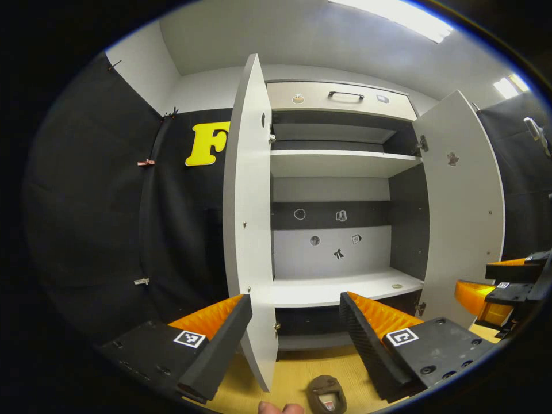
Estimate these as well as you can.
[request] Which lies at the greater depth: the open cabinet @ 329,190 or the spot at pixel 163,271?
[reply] The spot at pixel 163,271.
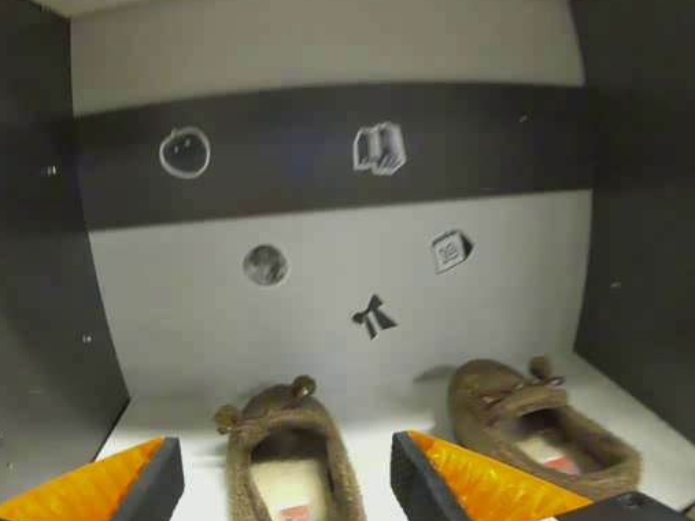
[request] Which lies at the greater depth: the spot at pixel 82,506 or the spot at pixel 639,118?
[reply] The spot at pixel 639,118.
